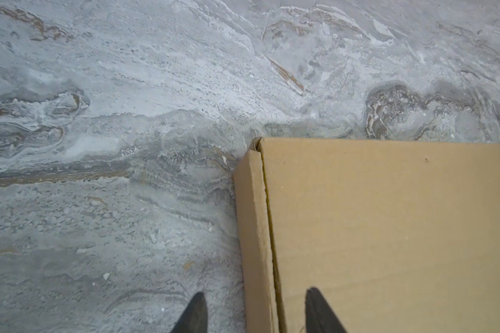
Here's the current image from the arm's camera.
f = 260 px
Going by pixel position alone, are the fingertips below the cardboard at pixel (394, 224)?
Yes
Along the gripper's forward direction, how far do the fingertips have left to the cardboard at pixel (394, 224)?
Roughly 0.085 meters
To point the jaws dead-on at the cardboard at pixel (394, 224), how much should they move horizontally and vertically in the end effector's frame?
0.103 meters to the right and 0.038 meters down
